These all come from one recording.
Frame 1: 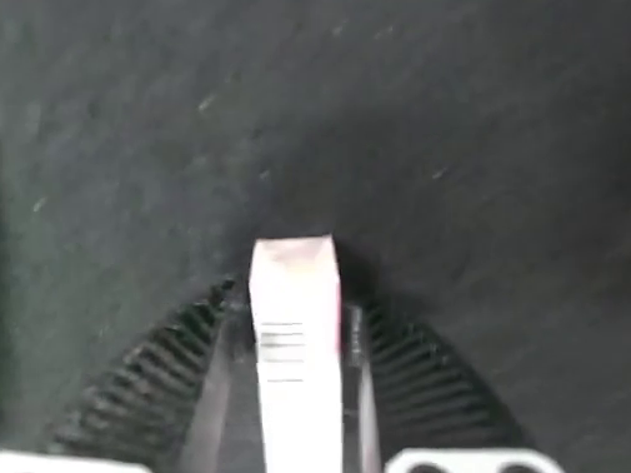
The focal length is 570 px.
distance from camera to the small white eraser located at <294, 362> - 0.119 m
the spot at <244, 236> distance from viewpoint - 0.112 m
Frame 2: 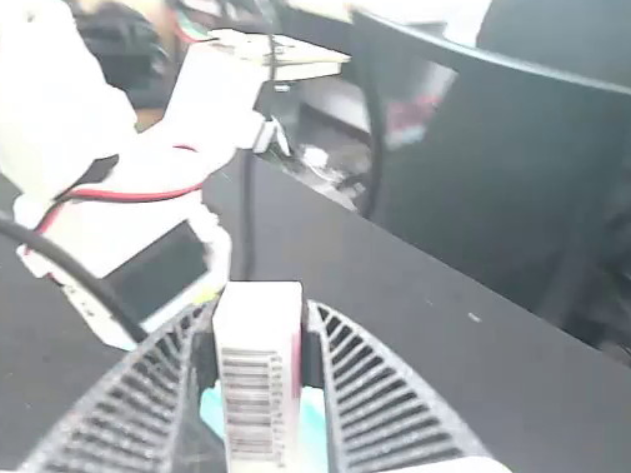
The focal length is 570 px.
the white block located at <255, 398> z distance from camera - 0.125 m
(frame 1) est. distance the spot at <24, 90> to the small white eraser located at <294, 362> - 0.073 m
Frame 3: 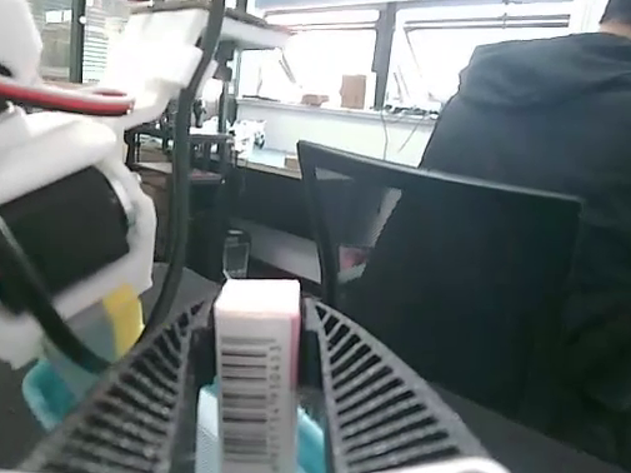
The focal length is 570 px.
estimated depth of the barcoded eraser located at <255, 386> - 0.123 m
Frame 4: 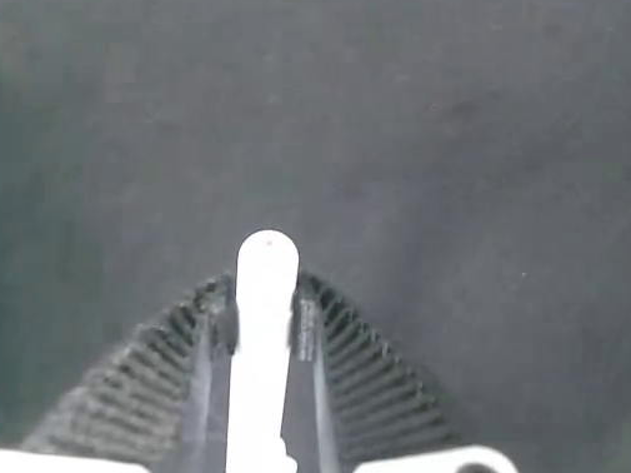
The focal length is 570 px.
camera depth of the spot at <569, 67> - 0.202 m
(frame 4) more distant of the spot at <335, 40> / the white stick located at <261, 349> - the spot at <335, 40>
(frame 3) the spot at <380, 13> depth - 2.516 m
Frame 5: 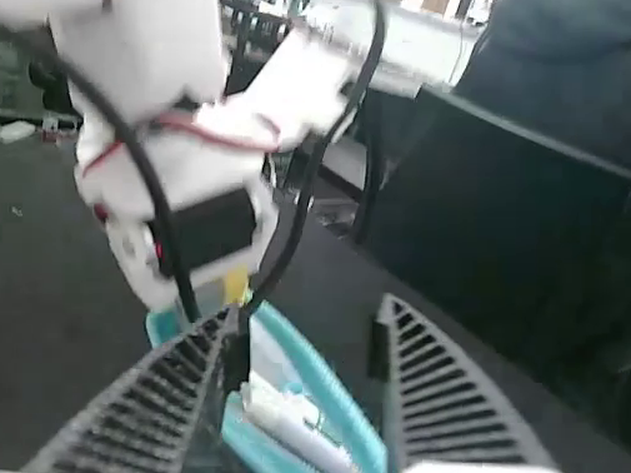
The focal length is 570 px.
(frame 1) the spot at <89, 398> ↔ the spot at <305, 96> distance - 0.061 m
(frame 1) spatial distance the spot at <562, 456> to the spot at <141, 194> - 0.115 m
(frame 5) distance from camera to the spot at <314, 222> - 0.623 m
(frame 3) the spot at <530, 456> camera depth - 0.398 m
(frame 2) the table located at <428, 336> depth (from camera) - 0.457 m
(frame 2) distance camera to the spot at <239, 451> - 0.132 m
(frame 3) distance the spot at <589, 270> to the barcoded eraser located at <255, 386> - 0.683 m
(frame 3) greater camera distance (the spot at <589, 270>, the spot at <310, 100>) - the spot at <310, 100>
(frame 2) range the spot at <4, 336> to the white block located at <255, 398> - 0.353 m
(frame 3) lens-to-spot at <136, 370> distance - 0.100 m
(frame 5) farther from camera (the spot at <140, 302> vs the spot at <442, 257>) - the spot at <442, 257>
